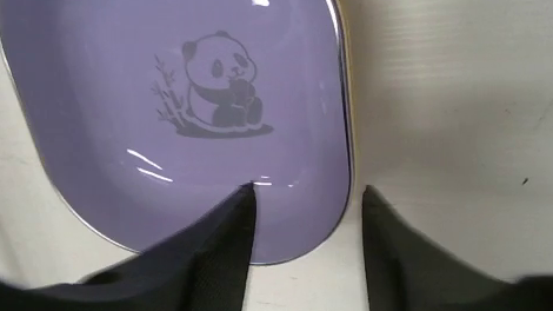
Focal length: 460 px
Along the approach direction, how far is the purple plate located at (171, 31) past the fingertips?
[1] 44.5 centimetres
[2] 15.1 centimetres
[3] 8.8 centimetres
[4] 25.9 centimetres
[3] 8.8 centimetres
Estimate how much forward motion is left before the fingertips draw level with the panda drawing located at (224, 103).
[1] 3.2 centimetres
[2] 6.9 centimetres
[2] 6.9 centimetres
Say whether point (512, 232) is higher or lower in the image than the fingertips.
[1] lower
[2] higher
[1] lower
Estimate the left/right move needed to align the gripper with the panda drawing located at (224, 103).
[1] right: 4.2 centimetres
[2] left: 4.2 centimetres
[2] left: 4.2 centimetres
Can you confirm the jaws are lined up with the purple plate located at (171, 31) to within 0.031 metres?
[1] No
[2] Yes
[1] No
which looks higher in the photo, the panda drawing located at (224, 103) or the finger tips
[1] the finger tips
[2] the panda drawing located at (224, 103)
[2] the panda drawing located at (224, 103)
